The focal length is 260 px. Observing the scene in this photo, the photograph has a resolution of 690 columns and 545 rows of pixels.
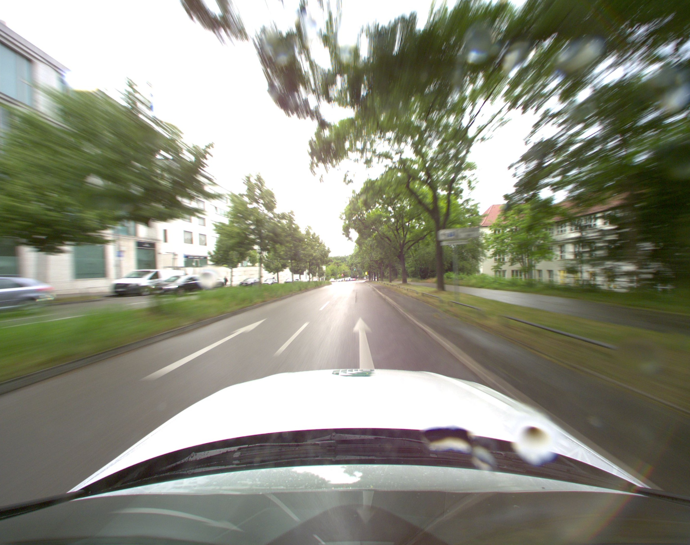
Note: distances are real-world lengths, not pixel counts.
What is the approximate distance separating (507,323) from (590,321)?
66.0 inches

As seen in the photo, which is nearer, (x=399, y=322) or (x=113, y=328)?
(x=113, y=328)

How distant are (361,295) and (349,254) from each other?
44726mm

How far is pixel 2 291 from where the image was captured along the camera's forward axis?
868cm

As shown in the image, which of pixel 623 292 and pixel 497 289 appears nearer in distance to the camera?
pixel 623 292

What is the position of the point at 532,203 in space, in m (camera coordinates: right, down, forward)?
(9.66, -3.53, 13.65)

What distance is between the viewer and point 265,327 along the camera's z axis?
740cm

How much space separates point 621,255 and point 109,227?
80.4 feet

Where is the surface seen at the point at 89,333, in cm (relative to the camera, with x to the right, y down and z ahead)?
(-540, 129, 536)

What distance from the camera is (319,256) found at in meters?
33.1

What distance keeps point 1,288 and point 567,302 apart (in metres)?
19.4

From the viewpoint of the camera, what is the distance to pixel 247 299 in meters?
12.6

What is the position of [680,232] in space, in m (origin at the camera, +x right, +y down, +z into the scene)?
(9.78, -1.12, 7.63)

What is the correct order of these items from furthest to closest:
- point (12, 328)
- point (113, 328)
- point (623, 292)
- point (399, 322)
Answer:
point (623, 292), point (399, 322), point (113, 328), point (12, 328)

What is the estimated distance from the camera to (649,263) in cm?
1065

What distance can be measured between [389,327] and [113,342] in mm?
6137

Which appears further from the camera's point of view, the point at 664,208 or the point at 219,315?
the point at 664,208

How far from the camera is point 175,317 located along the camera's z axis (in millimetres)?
7900

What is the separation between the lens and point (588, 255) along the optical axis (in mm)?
10622

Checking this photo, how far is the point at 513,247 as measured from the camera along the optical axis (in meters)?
14.7

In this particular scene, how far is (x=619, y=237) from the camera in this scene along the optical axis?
1125 centimetres

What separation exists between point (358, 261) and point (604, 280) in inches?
1948

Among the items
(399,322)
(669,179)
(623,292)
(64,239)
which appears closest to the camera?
(399,322)
